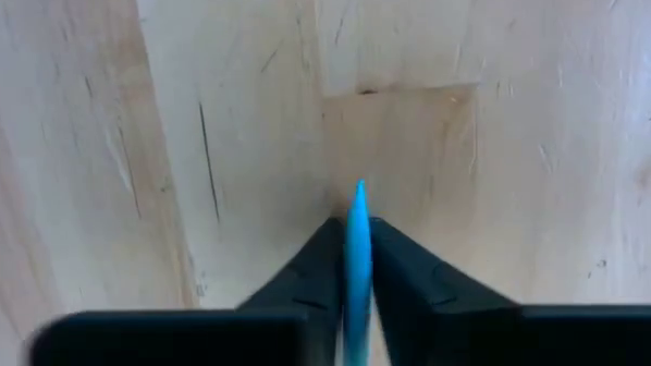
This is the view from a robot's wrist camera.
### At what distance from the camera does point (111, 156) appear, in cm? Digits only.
6.9

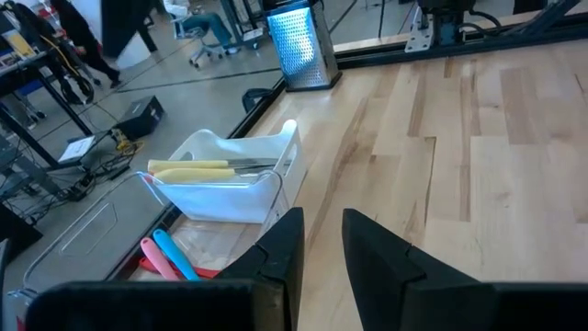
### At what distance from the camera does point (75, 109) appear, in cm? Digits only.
347.6

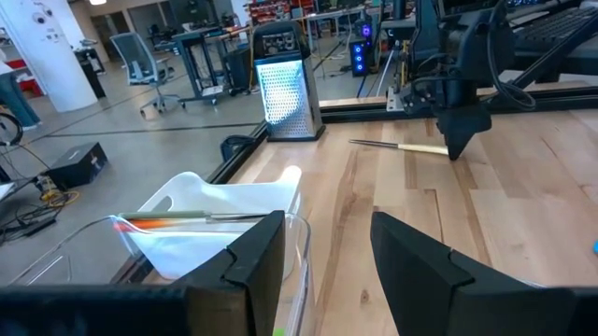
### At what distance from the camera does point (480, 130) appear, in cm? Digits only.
44.0

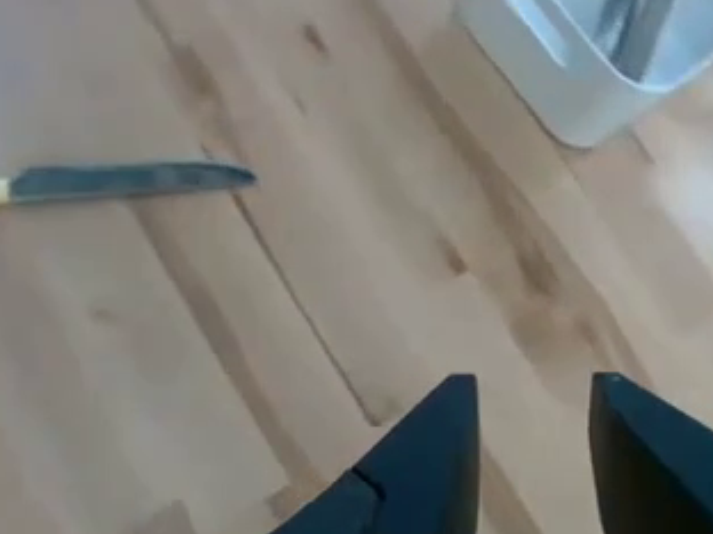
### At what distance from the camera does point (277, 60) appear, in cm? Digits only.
41.1

